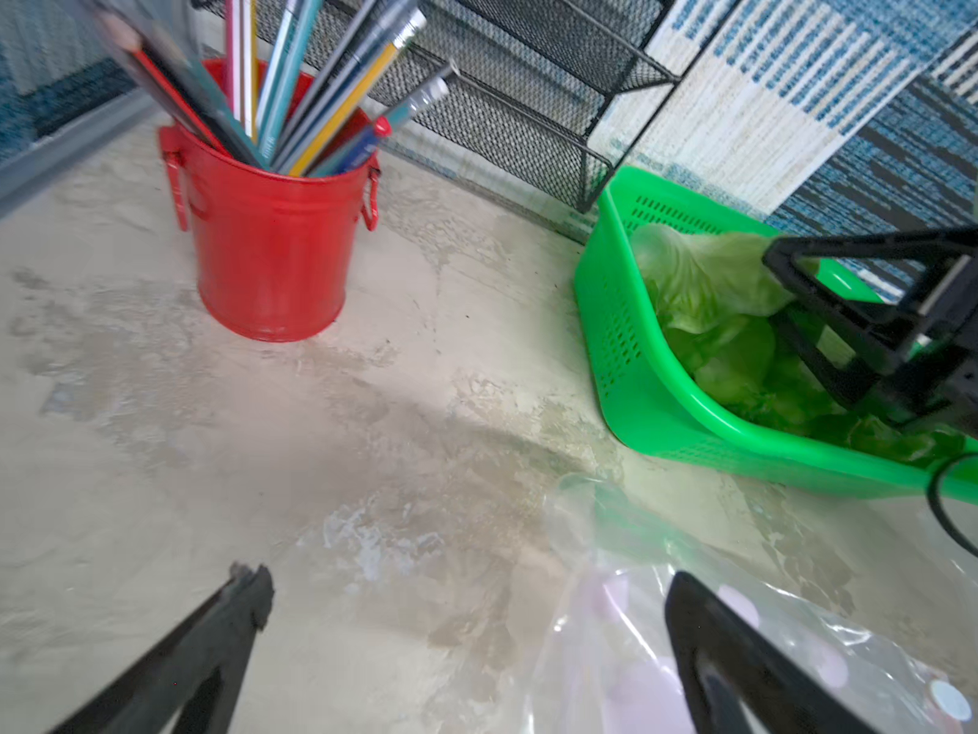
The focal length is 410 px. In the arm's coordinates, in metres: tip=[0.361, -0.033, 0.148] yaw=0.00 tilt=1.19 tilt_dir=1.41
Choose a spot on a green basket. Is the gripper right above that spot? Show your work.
Green basket: pixel (662, 416)
Going straight down, the gripper lands at: (359, 653)
Gap right in the image ≈ 0.163 m
Gap up in the image ≈ 0.119 m
Image right, in the arm's axes = (cos(yaw), sin(yaw)) = (cos(0.00), sin(0.00)) = (1.000, 0.000)
Image up, in the arm's axes = (-sin(yaw), cos(yaw)) = (0.000, 1.000)
Move = gap right × image right + gap up × image up = 0.163 × (1.000, 0.000) + 0.119 × (0.000, 1.000) = (0.163, 0.119) m
Target = tip + move = (0.361, -0.033) + (0.163, 0.119) = (0.524, 0.086) m
Distance to move = √(0.163² + 0.119²) = 0.202 m
Lined up (within 0.02 m)? 0.202 ≥ 0.02, so no
